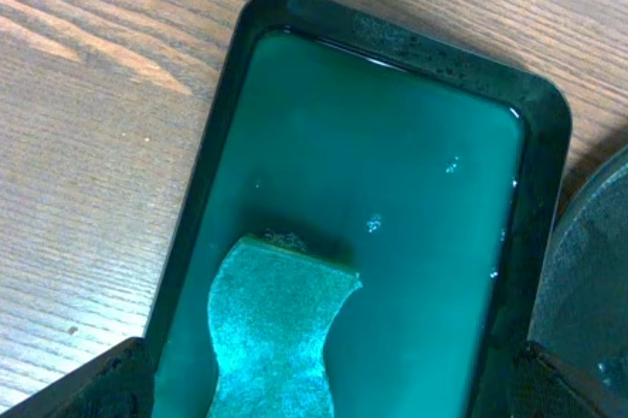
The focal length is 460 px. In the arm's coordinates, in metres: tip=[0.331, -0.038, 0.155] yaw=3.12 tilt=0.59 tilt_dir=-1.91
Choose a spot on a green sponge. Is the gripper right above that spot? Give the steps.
Green sponge: pixel (279, 292)
Going straight down, the gripper lands at: (271, 296)
Offset right in the picture ~ 0.004 m
Offset up in the picture ~ 0.002 m
Picture right, in the arm's axes = (cos(yaw), sin(yaw)) = (cos(3.12), sin(3.12)) = (-1.000, 0.022)
Picture up, in the arm's axes = (-sin(yaw), cos(yaw)) = (-0.022, -1.000)
Move = offset right * picture right + offset up * picture up = 0.004 * (-1.000, 0.022) + 0.002 * (-0.022, -1.000) = (-0.004, -0.002) m
New position = tip + move = (0.331, -0.038) + (-0.004, -0.002) = (0.327, -0.040) m
Distance to move = sqrt((-0.004)**2 + (-0.002)**2) = 0.004 m
Lined up (within 0.02 m)? 0.004 < 0.02, so yes
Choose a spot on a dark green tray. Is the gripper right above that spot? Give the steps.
Dark green tray: pixel (421, 61)
Going straight down, the gripper lands at: (271, 296)
Offset right in the picture ~ 0.081 m
Offset up in the picture ~ 0.131 m
Picture right, in the arm's axes = (cos(yaw), sin(yaw)) = (cos(3.12), sin(3.12)) = (-1.000, 0.022)
Picture up, in the arm's axes = (-sin(yaw), cos(yaw)) = (-0.022, -1.000)
Move = offset right * picture right + offset up * picture up = 0.081 * (-1.000, 0.022) + 0.131 * (-0.022, -1.000) = (-0.084, -0.129) m
New position = tip + move = (0.331, -0.038) + (-0.084, -0.129) = (0.247, -0.167) m
Distance to move = sqrt((-0.084)**2 + (-0.129)**2) = 0.154 m
Lined up (within 0.02 m)? 0.154 >= 0.02, so no
